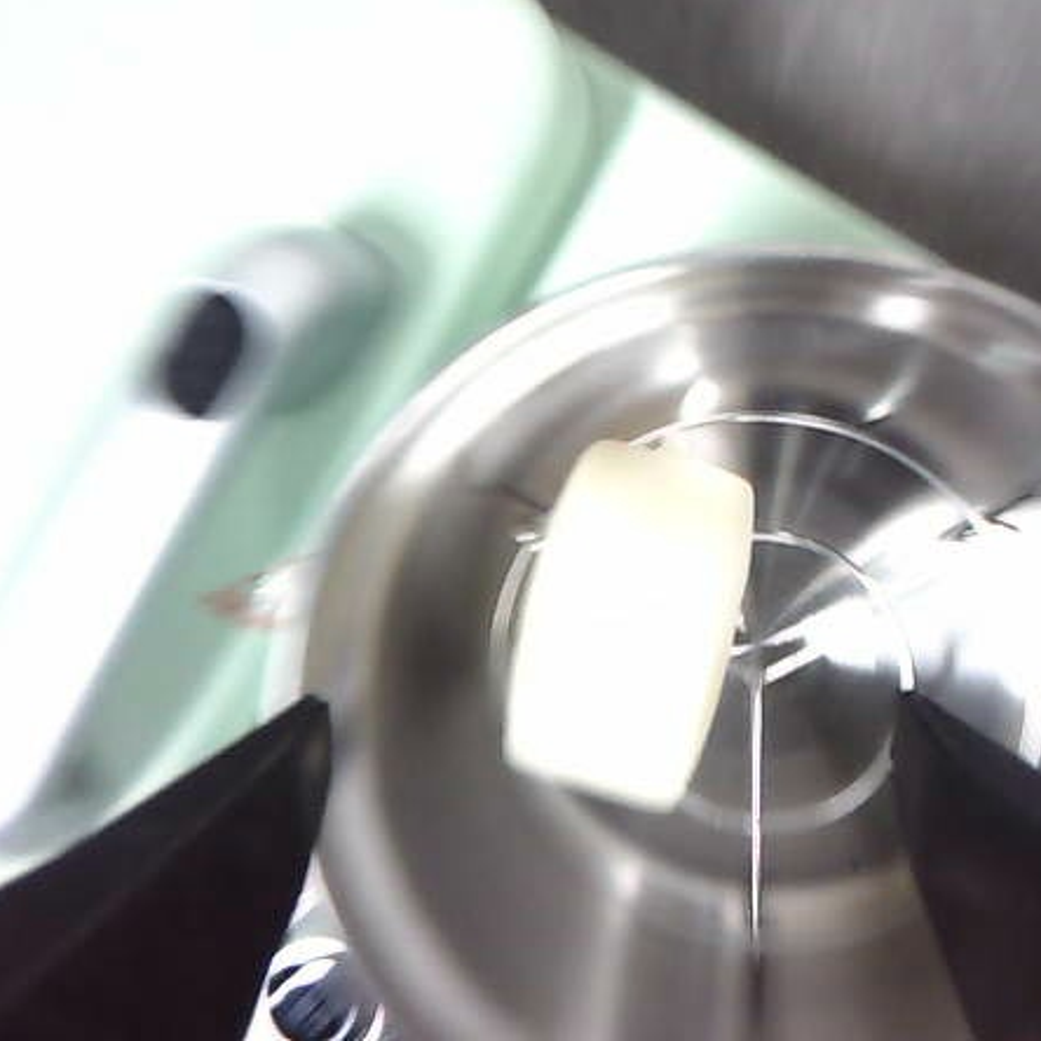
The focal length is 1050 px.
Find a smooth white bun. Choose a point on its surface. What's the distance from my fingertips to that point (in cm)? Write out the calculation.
Where the fingertips would meet: at (618, 728), depth ≈ 12.3 cm
Smooth white bun: at (627, 622), depth ≈ 17.6 cm
Ahead = object depth - fingertip depth = 17.6 - 12.3 = 5.3 cm
Right of the fingertips ≈ 0.2 cm
Down from the fingertips ≈ -0.5 cm
Straight-line distance = √(ahead² + right² + down²) = √(5.3² + 0.2² + (-0.5)²) = 5.3 cm
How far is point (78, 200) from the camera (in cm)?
22.1
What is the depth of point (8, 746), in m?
0.20
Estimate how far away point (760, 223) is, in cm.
24.1
